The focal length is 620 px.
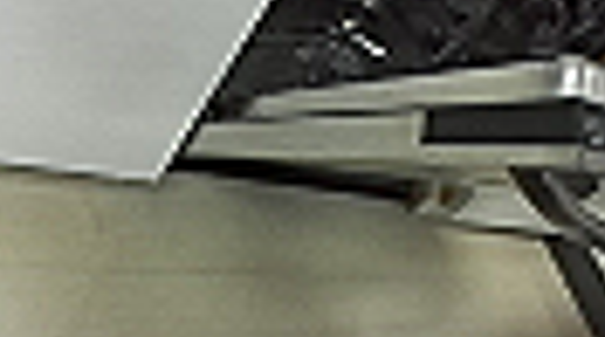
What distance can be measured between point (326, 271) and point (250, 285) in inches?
6.80

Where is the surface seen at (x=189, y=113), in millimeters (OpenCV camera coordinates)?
(-141, -70, 822)

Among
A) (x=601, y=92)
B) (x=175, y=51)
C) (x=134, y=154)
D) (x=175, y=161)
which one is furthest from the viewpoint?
(x=175, y=161)

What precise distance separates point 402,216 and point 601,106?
40.25 inches

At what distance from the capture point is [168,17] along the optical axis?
2.313ft

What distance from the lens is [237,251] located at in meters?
1.13

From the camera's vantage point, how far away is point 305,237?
1231 millimetres

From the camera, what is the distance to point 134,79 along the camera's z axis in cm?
77.3

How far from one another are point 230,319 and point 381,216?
1.583 feet

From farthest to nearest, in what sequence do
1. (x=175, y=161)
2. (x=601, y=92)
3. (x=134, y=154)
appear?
(x=175, y=161)
(x=134, y=154)
(x=601, y=92)

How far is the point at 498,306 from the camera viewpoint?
4.652 ft

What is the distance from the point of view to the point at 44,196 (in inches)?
39.38

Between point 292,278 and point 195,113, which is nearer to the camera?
point 195,113

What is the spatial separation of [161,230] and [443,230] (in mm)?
705

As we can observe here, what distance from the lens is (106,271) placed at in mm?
974

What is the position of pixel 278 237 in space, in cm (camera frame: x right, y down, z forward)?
(-4.3, 13.0, 119.6)

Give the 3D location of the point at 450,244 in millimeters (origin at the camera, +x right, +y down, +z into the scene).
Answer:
(354, 181, 1462)

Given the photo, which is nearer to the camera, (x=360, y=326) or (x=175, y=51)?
(x=175, y=51)

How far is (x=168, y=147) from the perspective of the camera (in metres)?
0.92

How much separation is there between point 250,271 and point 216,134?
0.29 m

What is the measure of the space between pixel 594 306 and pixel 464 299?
44.7cm

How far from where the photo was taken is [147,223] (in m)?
1.07

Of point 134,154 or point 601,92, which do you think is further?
point 134,154
